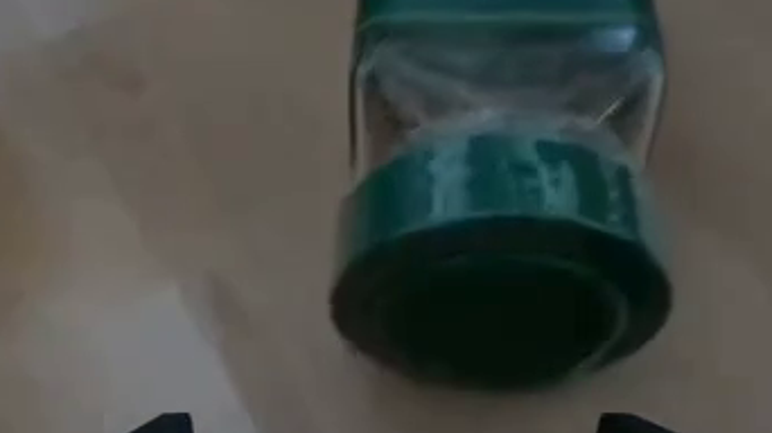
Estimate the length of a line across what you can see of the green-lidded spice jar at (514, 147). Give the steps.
Physical size: about 3.8 cm
Opposite edges: (353, 147), (648, 147)
Size in the image = 648 - 353 = 295 px
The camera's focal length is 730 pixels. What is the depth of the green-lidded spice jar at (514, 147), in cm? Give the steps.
Depth = focal length * physical size / size in the image = 730 * 3.8 / 295 = 9.4 cm
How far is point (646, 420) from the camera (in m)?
0.101
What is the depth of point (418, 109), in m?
0.091
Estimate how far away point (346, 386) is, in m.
0.119
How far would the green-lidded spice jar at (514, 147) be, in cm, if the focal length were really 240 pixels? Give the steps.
Depth = focal length * physical size / size in the image = 240 * 3.8 / 295 = 3.1 cm
